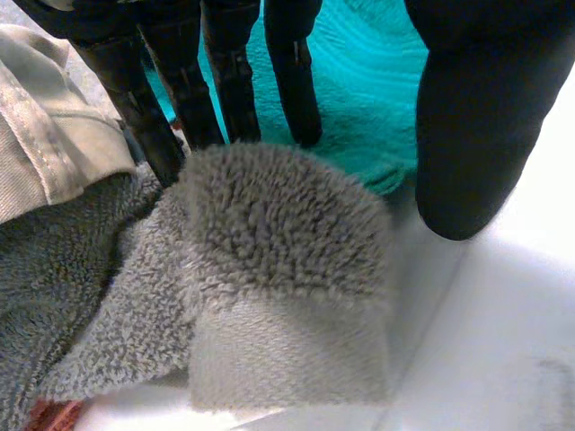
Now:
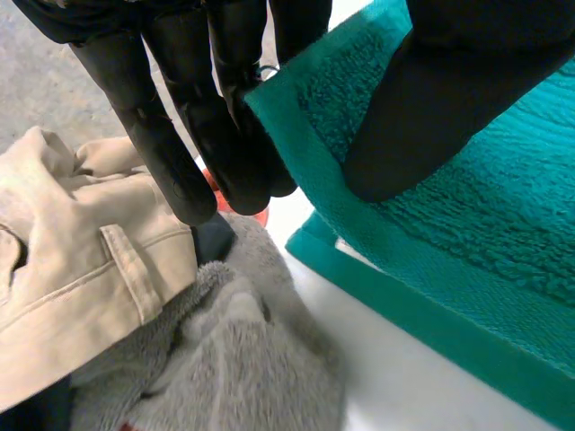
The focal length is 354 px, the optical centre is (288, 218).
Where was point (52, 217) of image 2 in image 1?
out of view
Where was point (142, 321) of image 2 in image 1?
[48, 198]
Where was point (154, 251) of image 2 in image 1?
[65, 123]
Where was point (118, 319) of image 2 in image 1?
[1, 186]
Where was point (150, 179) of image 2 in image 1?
[55, 66]
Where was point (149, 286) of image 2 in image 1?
[57, 146]
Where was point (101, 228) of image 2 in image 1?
out of view
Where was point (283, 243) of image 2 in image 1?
hidden
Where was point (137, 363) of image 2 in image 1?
[51, 293]
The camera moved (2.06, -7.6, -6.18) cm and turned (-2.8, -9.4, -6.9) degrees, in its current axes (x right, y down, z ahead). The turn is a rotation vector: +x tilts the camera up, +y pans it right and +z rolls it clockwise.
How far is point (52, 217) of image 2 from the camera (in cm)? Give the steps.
Match in image 1: out of view, so can't triangulate
Depth ~ 16.6 cm
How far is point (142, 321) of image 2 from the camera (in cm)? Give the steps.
Match in image 1: (48, 198)
Lens distortion: small
With the camera's turn undone = (48, 198) rotated by (2.8, 9.4, 6.9) degrees = (128, 160)
Parallax in y = 160 - 321 = -161 px
Pixels from centre = 160 - 218 = -58 px
Depth = (focal length * move down - pixels from centre * move ahead) / parallax = (354 * (-7.6) - (-58) * (-6.18)) / (-161) = (-2690.4 - 358.44) / (-161) = -3048.84 / (-161) = 18.9 cm
